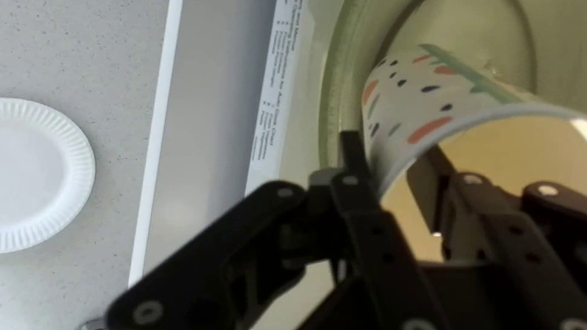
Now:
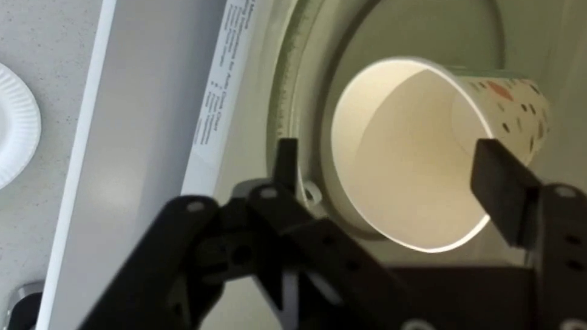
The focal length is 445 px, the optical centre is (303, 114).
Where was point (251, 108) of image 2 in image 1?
[302, 121]
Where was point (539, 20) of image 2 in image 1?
[566, 19]
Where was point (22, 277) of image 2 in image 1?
[85, 314]
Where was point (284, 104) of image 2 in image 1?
[332, 116]
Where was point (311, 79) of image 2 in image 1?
[355, 91]
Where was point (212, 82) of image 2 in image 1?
[264, 102]
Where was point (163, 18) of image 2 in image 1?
[217, 49]
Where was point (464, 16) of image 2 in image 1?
[491, 21]
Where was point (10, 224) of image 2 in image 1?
[71, 263]
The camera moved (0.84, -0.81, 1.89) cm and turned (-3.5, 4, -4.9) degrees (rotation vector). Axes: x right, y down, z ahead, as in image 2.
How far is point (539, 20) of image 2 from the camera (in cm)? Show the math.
Same point in image 1: (566, 19)
Lens distortion: small
With the camera's turn undone = (566, 19) rotated by (3.5, -4, 4.9) degrees = (537, 16)
Shift in y = 16 − 20 = -4 px, too small to triangulate
Depth ≈ 33.5 cm
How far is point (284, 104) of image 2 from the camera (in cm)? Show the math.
Same point in image 1: (332, 116)
Lens distortion: small
With the camera's turn undone = (332, 116) rotated by (3.5, -4, 4.9) degrees = (302, 90)
Shift in x = 302 − 284 = 18 px
Pixels from centre = 302 − 303 = -1 px
Depth = (focal length × move right − pixels from centre × move ahead) / shift = (445 × 0.84 − (-1) × 1.89) / 18 = (373.8 − (-1.89)) / 18 = 375.69 / 18 = 20.9 cm
